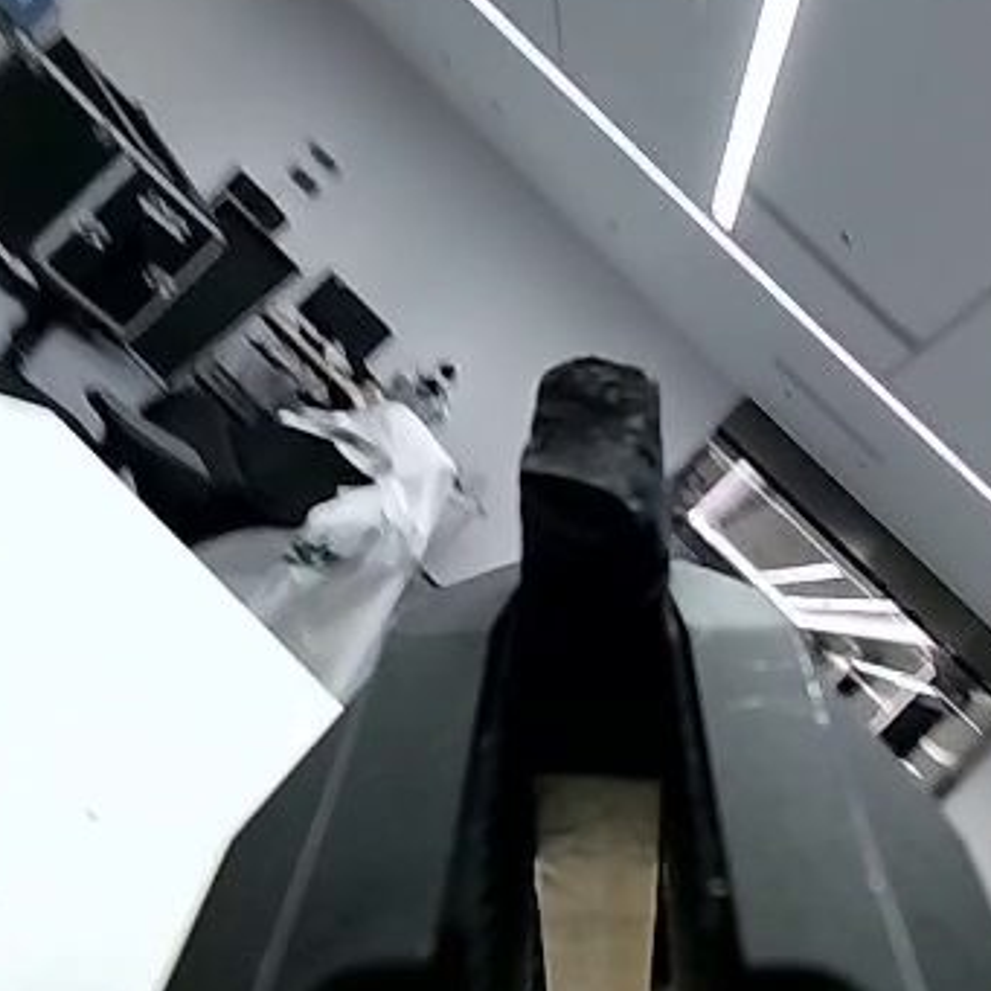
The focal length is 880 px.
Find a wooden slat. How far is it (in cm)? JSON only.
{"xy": [597, 861], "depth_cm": 8.4}
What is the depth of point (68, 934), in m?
0.341
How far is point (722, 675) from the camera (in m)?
0.069
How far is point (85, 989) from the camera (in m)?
0.329
